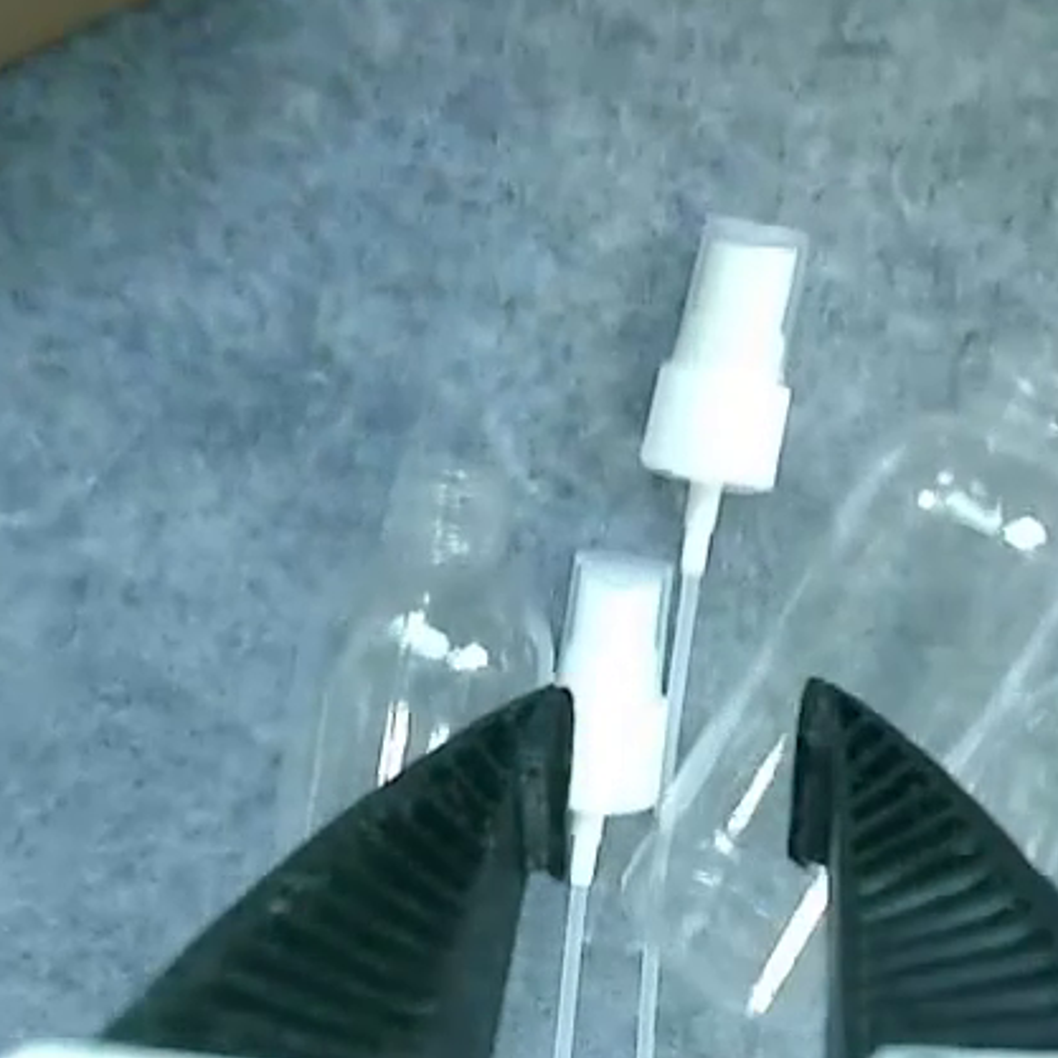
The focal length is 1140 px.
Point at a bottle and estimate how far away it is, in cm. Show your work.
Pixel: (940, 579)
Endpoints: (783, 611), (970, 727)
Size in pixels = sqrt((970 - 783)^2 + (727 - 611)^2) = 220 px
True size ≈ 4.1 cm
Depth = focal length * true size / size in pixels = 1140 * 4.1 / 220 = 21.2 cm
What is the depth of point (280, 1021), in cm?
8.1
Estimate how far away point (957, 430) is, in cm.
20.2
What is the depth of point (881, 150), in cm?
19.7
